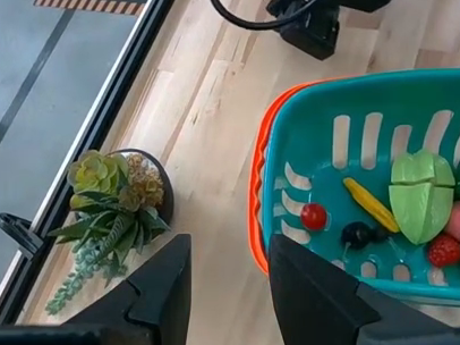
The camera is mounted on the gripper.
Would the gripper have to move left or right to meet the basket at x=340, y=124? Right.
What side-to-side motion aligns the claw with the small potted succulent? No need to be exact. Left: 0.08 m.
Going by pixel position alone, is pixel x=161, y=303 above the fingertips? No.
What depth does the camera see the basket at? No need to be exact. About 0.33 m.
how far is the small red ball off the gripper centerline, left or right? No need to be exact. Right: 0.09 m.
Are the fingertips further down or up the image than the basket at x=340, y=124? Down.
